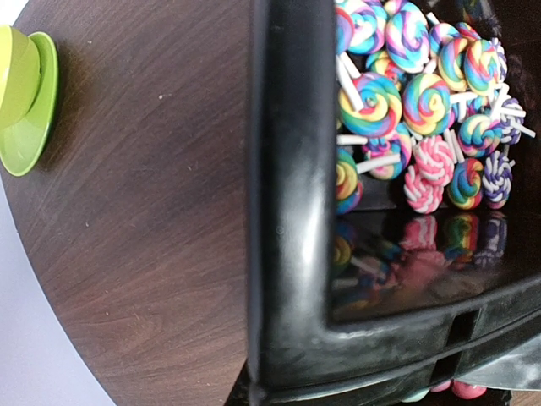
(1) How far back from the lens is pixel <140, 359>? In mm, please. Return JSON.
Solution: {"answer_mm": 228}
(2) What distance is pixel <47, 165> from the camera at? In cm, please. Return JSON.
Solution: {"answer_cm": 21.8}
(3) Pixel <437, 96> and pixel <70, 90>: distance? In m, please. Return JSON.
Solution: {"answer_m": 0.280}
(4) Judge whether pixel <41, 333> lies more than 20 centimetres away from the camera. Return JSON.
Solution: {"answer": true}
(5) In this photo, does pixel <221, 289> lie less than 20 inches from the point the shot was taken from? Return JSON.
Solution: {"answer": true}
